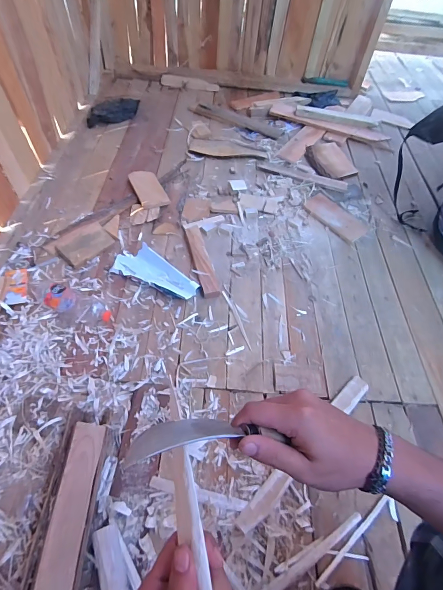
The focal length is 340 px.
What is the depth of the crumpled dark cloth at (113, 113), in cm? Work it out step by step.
Opposite edges: (87, 115), (138, 107)
Real size ≈ 23.9 cm
Apparent size = √((138 − 87)² + (115 − 107)²) = 52 px
Distance from the camera = focal length × real size / apparent size = 340 × 23.9 / 52 = 156.3 cm
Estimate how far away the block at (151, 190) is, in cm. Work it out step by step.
Opposite edges: (139, 171), (158, 207)
Real size ≈ 15.0 cm
Apparent size = √((158 − 139)² + (207 − 171)²) = 41 px
Distance from the camera = focal length × real size / apparent size = 340 × 15.0 / 41 = 124.4 cm
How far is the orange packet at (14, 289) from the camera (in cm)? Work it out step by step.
Opposite edges: (13, 269), (13, 305)
Real size ≈ 10.0 cm
Apparent size = 305 − 269 = 36 px
Distance from the camera = focal length × real size / apparent size = 340 × 10.0 / 36 = 94.4 cm
